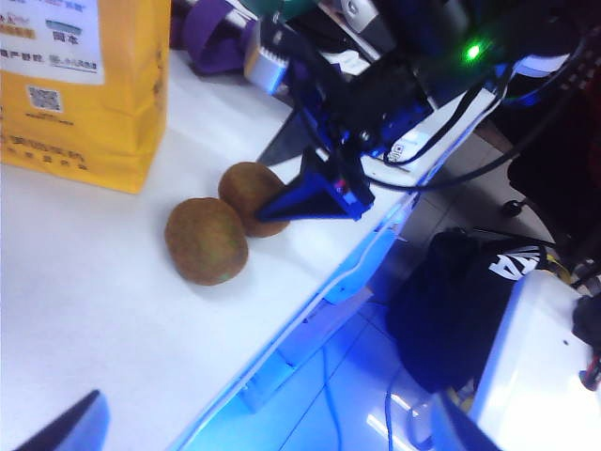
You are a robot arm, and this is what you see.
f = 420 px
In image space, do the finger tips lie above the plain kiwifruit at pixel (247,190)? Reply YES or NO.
NO.
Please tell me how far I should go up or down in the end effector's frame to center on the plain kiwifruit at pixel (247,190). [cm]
The gripper should go 6.5 cm down.
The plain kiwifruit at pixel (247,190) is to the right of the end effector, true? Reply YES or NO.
NO
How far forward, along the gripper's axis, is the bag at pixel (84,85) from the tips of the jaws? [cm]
22.2 cm forward.
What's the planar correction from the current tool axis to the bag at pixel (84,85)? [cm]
Move the gripper 13.8 cm left and 2.5 cm up.
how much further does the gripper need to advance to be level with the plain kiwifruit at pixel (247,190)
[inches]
10.1 in or so.
